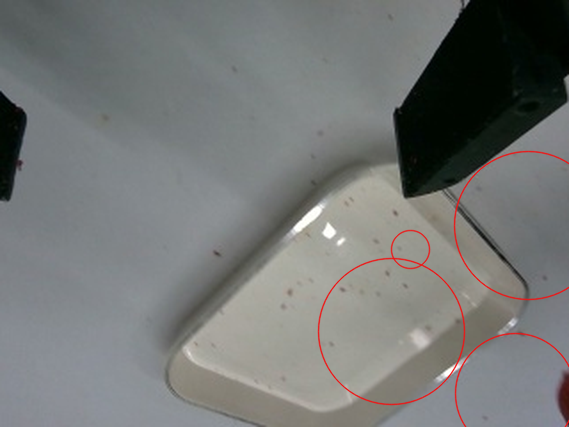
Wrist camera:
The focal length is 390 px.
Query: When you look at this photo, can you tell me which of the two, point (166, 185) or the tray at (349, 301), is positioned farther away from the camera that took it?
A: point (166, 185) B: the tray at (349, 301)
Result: B
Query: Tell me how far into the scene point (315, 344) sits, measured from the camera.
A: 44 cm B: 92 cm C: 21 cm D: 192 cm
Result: C
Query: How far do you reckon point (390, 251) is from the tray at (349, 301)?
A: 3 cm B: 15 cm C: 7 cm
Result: A
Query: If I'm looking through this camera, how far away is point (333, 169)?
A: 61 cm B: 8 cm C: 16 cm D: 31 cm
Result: C
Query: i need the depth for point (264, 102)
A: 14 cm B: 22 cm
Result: A
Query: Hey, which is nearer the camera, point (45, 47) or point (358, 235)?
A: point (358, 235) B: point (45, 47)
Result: B
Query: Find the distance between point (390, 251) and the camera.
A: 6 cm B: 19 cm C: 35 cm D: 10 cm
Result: B
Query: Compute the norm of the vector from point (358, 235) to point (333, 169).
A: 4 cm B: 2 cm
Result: A
